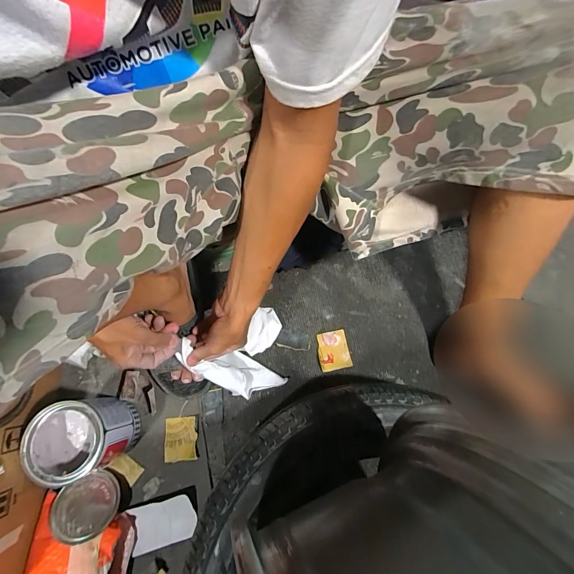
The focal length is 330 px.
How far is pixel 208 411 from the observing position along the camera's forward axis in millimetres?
566

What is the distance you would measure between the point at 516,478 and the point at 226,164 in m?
0.345

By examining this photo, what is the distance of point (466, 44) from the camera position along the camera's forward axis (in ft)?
0.958

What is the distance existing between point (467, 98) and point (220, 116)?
0.233 meters

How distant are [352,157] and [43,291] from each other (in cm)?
31.6

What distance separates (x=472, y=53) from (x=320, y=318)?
17.21 inches

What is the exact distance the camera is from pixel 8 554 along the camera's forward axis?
0.462m

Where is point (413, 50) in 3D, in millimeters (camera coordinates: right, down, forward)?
(117, -218, 300)

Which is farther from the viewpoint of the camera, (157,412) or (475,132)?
(157,412)

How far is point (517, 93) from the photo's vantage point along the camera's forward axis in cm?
29.8

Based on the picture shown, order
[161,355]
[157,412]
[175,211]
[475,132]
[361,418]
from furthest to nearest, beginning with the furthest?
[157,412]
[161,355]
[361,418]
[475,132]
[175,211]

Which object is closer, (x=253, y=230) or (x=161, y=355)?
(x=253, y=230)

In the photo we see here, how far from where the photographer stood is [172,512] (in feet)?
1.716

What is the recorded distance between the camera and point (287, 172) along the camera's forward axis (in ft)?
1.020

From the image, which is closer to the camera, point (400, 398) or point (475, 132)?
point (475, 132)

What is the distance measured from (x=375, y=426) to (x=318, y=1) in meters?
0.434

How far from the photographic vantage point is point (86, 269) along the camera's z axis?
0.714 feet

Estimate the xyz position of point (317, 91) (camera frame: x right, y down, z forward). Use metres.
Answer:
(0.023, -0.148, 0.247)

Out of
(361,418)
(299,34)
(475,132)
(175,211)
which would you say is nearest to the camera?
(299,34)

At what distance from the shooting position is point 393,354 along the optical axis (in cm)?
60.8

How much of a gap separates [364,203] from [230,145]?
0.190m

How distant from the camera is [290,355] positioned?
595 mm

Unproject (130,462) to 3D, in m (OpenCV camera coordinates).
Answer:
(-0.262, 0.294, 0.545)
